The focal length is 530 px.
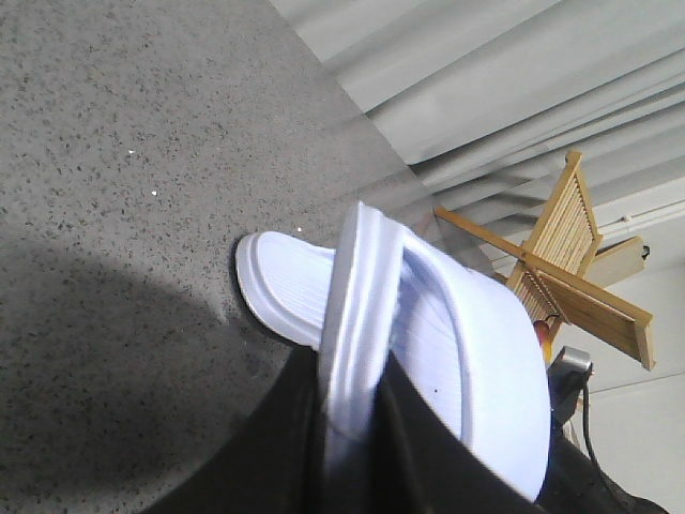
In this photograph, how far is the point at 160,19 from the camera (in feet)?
1.287

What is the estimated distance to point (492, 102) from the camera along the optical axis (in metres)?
0.815

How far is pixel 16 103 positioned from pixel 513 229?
44.90 inches

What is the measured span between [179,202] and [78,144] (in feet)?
0.243

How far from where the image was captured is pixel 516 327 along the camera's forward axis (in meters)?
0.168

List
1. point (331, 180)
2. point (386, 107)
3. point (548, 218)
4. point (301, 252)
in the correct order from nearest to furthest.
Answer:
1. point (301, 252)
2. point (331, 180)
3. point (386, 107)
4. point (548, 218)

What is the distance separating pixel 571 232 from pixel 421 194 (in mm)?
338

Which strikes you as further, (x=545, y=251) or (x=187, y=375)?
(x=545, y=251)

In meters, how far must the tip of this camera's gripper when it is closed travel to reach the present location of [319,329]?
0.258

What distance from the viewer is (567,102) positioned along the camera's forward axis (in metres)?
0.882

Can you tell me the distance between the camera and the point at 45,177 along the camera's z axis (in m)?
0.260

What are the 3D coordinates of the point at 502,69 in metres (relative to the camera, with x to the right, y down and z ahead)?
(0.235, -0.245, 0.782)

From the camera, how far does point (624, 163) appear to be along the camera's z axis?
42.04 inches

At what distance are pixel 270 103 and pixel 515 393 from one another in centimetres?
41.8

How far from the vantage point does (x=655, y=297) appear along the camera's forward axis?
1640 millimetres

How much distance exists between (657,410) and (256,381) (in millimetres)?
1606

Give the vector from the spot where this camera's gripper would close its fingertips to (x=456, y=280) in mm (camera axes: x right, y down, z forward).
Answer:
(33, -20, 35)

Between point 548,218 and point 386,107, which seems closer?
point 386,107

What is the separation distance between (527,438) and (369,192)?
1.847ft

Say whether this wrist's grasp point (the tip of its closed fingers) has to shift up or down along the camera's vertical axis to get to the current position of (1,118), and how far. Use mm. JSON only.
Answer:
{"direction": "up", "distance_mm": 88}

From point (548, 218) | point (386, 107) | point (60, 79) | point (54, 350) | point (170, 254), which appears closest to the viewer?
point (54, 350)

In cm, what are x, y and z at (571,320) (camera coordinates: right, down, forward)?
(48.3, 18.1, 112.6)

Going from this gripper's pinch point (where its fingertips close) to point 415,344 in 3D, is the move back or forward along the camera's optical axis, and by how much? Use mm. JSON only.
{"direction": "forward", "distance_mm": 50}

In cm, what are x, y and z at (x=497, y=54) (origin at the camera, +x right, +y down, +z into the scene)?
(22.4, -26.4, 77.2)

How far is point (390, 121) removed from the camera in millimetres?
840

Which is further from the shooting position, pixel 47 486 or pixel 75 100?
pixel 75 100

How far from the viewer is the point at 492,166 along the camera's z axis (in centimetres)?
102.5
